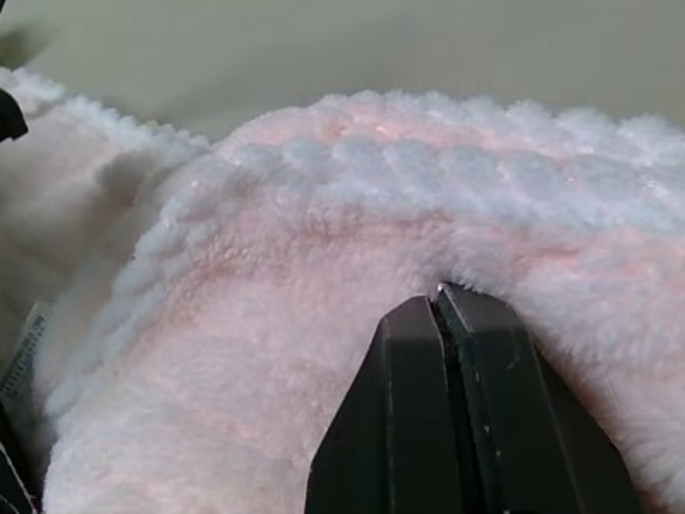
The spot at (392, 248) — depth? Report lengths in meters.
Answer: 0.102 m
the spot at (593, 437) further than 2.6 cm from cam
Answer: yes
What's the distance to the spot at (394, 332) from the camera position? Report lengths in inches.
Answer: 3.0 in
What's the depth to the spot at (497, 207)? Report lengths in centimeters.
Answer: 9.4 cm
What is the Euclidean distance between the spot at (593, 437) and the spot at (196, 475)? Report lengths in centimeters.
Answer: 5.4 cm
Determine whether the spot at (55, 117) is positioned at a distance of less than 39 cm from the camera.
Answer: yes
